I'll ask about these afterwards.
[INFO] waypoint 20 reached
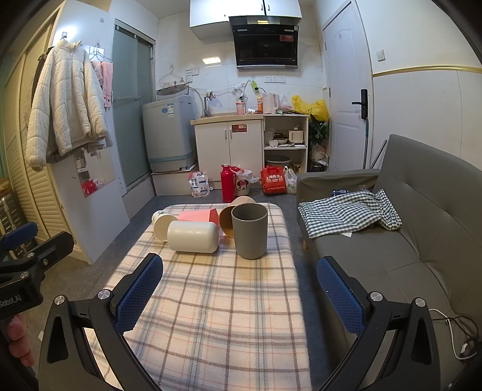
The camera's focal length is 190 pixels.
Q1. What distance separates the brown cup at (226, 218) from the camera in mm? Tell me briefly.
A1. Roughly 450 millimeters.

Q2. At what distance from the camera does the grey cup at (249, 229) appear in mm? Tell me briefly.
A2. About 341 millimeters.

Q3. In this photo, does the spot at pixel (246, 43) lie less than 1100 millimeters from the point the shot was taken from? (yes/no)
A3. No

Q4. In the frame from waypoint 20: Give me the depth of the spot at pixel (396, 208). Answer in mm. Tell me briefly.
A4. I'd estimate 703 millimeters.

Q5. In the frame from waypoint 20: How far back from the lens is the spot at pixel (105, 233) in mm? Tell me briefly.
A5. Looks like 1167 millimeters.

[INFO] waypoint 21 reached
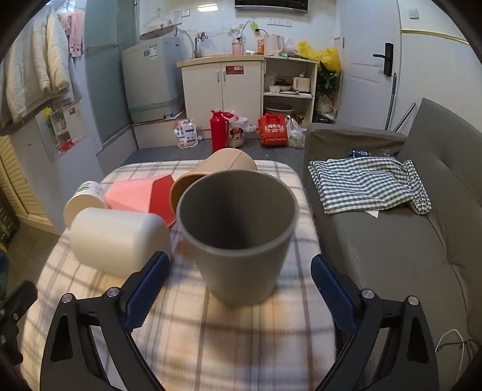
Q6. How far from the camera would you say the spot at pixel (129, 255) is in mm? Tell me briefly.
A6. That's 127 millimeters.

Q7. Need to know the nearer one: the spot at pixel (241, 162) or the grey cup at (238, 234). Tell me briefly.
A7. Closer: the grey cup at (238, 234)

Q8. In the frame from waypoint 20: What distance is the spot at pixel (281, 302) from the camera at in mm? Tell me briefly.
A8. Around 277 millimeters.

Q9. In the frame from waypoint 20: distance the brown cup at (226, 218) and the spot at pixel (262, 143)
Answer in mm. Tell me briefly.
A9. Around 1549 millimeters, point to point.

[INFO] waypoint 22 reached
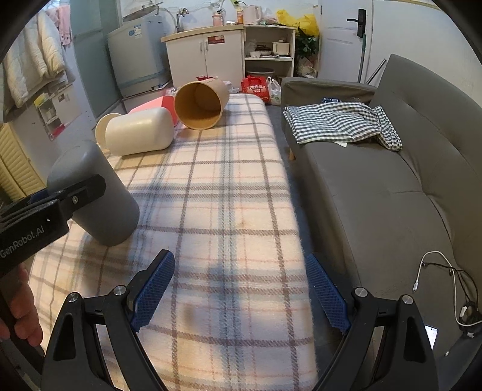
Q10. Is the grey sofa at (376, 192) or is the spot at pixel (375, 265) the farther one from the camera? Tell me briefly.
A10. The grey sofa at (376, 192) is more distant.

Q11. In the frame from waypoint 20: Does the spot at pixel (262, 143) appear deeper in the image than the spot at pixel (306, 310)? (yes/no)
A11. Yes

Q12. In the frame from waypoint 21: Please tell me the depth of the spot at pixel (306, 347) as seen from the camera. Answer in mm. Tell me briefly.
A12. Roughly 116 millimeters.

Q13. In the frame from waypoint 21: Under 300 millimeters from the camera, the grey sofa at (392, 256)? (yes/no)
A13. No

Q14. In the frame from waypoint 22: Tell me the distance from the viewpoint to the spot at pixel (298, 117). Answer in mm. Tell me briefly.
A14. That's 695 millimeters.

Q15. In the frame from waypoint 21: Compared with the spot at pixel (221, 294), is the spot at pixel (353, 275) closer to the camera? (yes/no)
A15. No

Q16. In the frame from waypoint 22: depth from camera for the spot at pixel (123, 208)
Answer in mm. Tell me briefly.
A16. 162 millimeters or so.

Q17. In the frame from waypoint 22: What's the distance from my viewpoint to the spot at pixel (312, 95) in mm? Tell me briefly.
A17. Estimated at 778 millimeters.

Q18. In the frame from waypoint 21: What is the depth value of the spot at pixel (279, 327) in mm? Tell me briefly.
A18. Roughly 133 millimeters.

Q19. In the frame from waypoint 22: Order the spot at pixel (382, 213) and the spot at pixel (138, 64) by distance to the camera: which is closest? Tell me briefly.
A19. The spot at pixel (382, 213) is the nearer one.

